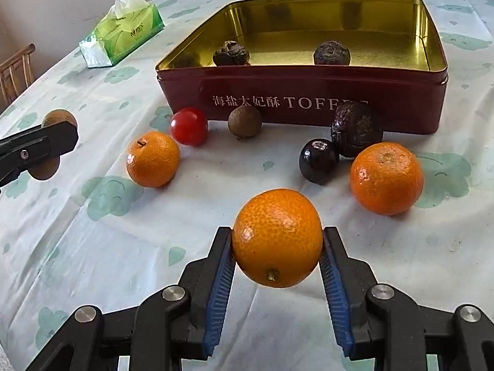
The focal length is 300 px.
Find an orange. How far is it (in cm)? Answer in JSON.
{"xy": [276, 236], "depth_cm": 10.3}
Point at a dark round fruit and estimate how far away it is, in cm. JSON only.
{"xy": [357, 130], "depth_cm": 18.4}
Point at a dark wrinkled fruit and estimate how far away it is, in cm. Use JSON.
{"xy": [330, 53], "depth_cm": 26.0}
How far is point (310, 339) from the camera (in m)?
0.123
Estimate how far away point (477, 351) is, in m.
0.049
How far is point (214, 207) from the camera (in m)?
0.189
